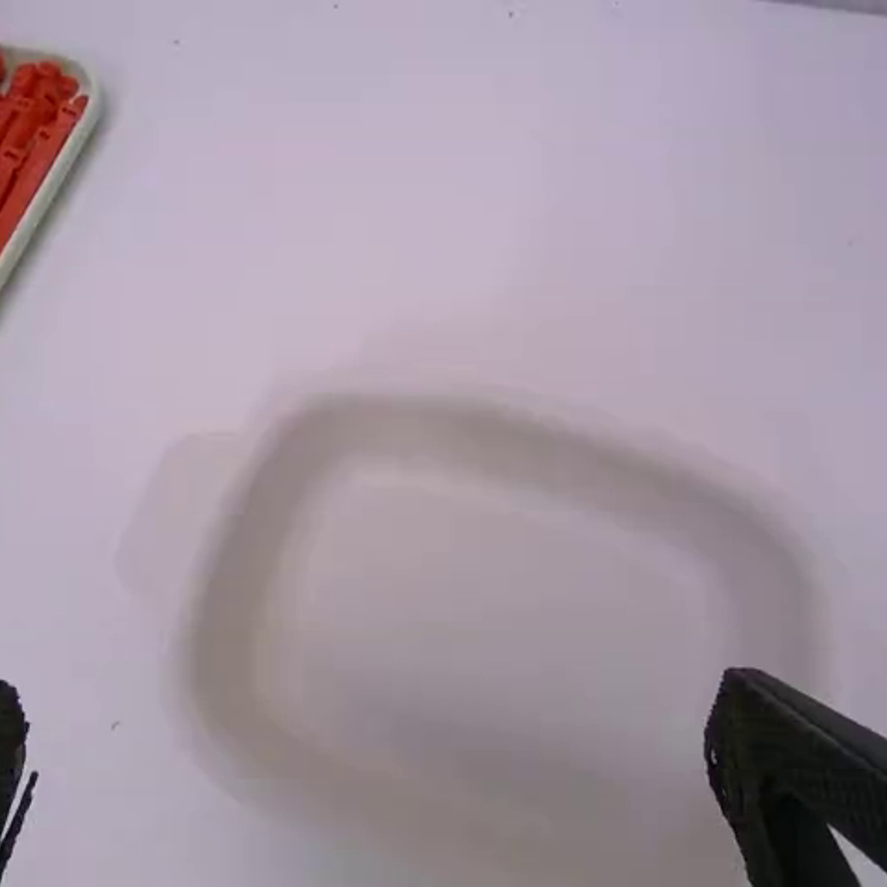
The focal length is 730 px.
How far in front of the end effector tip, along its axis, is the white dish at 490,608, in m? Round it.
Around 0.13 meters forward.
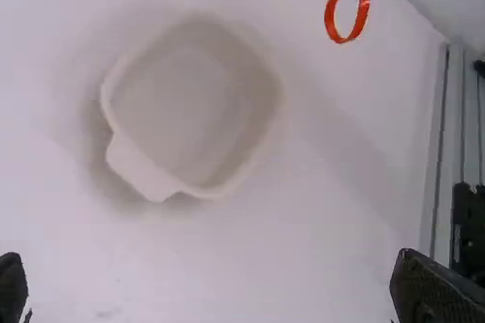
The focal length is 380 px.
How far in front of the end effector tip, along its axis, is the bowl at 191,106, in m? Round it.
Around 0.28 meters forward.
